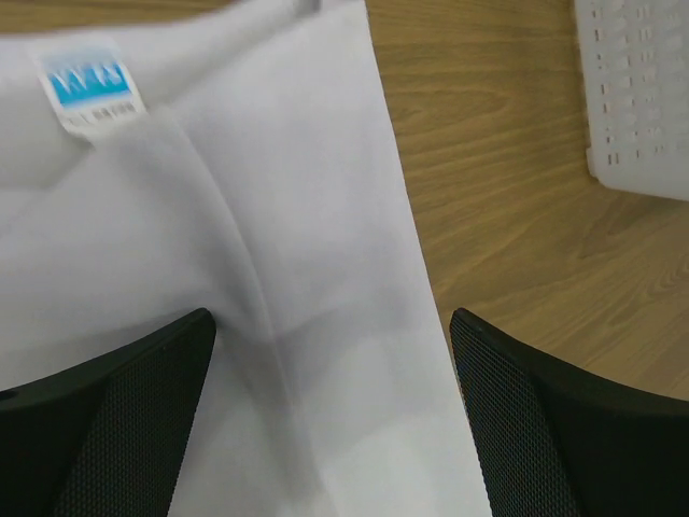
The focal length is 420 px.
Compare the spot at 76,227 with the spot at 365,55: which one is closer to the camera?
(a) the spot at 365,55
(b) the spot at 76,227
b

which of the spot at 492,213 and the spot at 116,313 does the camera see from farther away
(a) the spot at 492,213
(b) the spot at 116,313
a

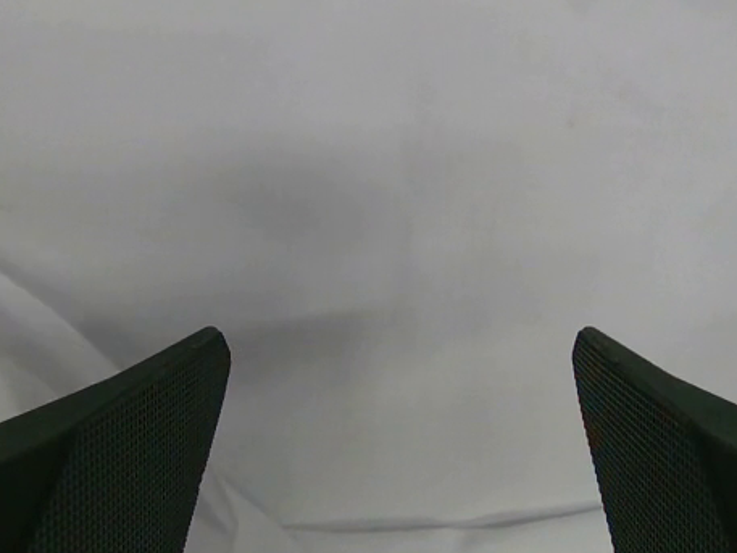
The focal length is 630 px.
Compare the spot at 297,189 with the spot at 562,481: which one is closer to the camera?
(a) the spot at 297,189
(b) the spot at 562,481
a

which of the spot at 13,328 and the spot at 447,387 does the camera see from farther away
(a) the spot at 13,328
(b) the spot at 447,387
b

